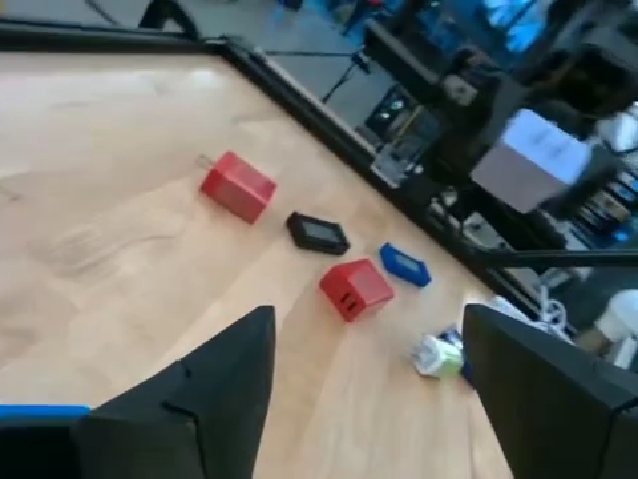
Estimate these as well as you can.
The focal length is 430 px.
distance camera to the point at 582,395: 6.2 cm
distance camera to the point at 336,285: 37.3 cm
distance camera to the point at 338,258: 43.5 cm
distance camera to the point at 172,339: 25.1 cm
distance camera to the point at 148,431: 4.8 cm
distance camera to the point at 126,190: 31.6 cm
